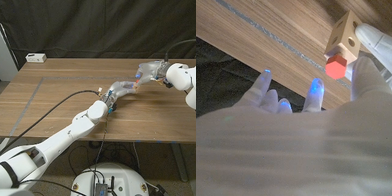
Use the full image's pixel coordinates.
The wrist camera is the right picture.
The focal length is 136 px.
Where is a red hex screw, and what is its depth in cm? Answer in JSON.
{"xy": [336, 66], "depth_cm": 14.9}
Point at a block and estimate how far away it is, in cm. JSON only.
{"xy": [345, 35], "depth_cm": 14.8}
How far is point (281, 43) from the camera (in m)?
0.387
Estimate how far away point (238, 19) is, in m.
0.356
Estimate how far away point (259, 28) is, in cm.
36.2
